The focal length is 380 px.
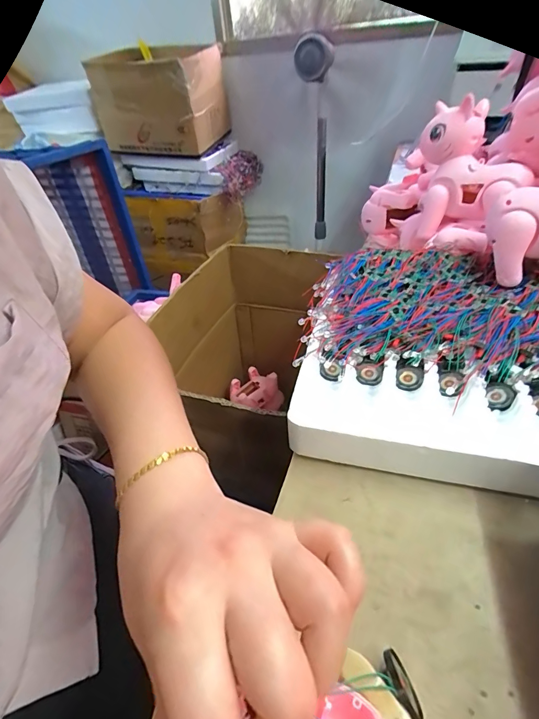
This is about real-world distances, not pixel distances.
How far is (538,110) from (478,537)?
1.438 ft

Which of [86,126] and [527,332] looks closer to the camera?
[527,332]

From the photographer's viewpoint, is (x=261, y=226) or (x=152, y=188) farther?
(x=261, y=226)

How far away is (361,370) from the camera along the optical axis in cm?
33.8

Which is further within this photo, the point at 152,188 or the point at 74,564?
the point at 152,188

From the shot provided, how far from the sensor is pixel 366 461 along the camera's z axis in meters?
0.278

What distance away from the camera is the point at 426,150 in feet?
1.642

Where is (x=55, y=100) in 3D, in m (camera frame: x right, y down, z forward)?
(-0.758, -0.916, 1.341)

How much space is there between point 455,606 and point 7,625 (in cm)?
23.5

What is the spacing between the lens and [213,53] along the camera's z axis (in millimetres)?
1241

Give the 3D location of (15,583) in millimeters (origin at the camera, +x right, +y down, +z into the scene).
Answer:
(-130, 114, 194)

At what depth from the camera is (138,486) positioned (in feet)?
0.648

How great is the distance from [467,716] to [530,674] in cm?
4.1

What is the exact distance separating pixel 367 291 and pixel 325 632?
0.313 meters

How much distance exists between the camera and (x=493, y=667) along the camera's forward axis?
0.638 feet

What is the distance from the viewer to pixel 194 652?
11.5 cm

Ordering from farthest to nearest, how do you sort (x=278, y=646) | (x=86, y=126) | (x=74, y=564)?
(x=86, y=126), (x=74, y=564), (x=278, y=646)

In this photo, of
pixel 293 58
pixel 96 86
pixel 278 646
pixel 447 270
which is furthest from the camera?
pixel 96 86

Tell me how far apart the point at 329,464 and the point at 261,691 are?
190 mm

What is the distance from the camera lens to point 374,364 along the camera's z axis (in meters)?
0.330

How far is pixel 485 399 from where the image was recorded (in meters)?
0.302

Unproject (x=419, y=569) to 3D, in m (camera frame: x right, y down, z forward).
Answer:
(0.092, 0.129, 0.232)

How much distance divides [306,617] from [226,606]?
1.02 inches
